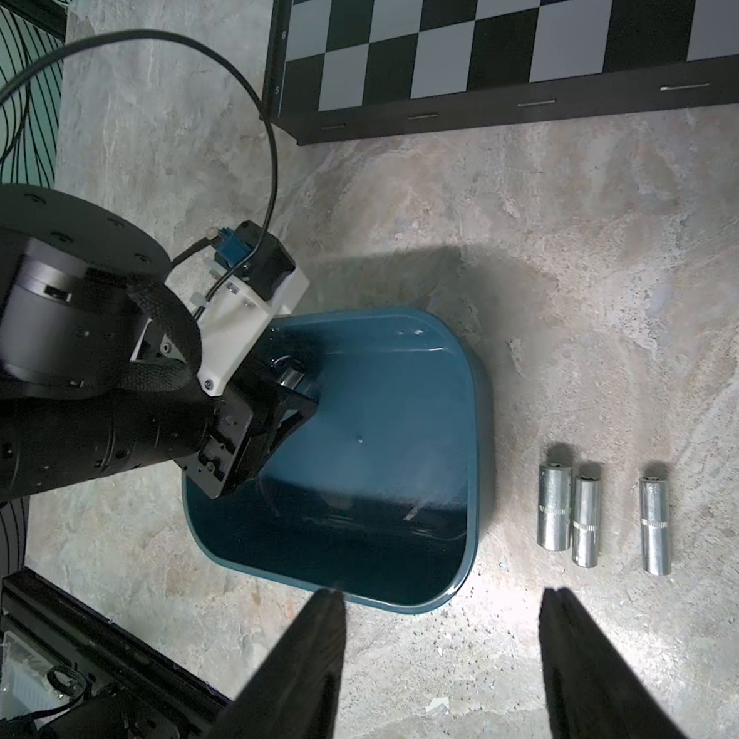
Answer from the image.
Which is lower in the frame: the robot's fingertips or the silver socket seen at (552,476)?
the robot's fingertips
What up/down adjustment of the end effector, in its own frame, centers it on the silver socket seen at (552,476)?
7.5 cm down
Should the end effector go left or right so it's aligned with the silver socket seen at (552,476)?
right
